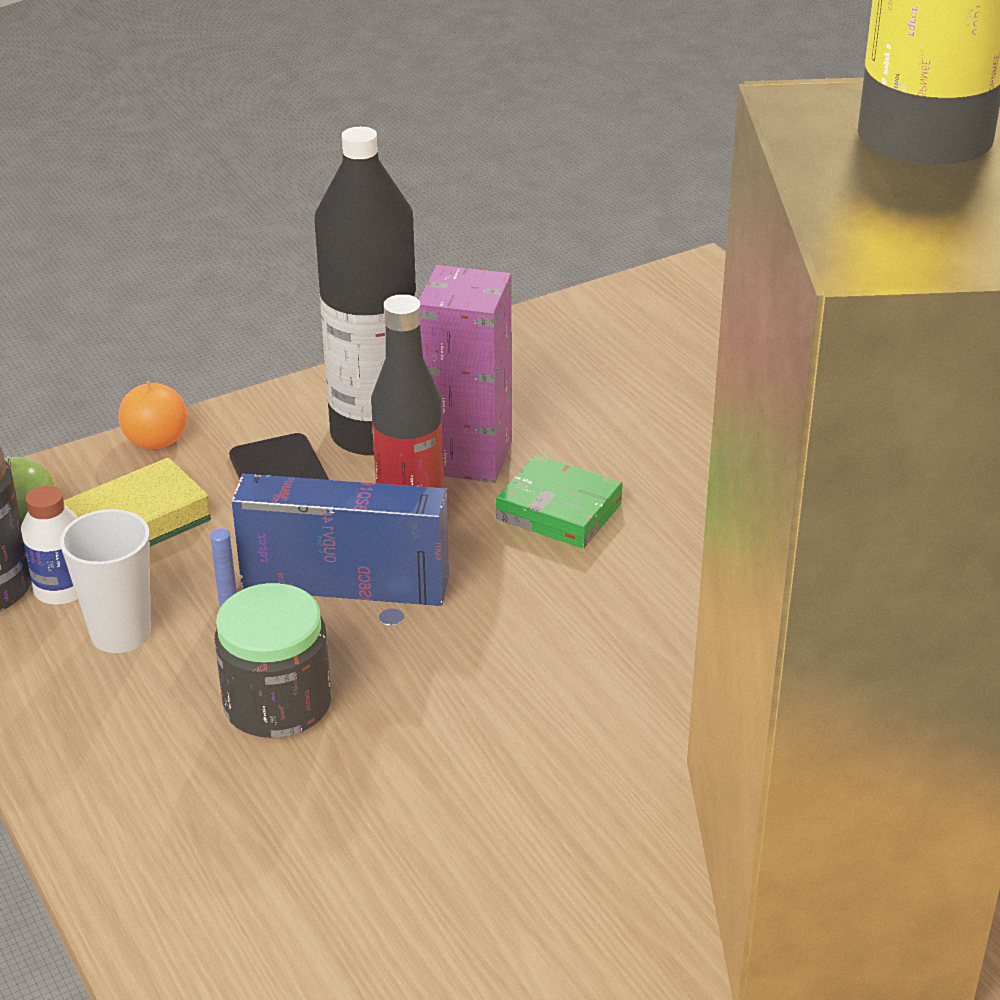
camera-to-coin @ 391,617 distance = 5.3 feet
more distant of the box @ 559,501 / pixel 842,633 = The box @ 559,501
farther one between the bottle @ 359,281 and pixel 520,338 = Pixel 520,338
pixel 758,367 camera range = 3.6 feet
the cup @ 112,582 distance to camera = 5.0 feet
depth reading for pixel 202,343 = 11.6 feet
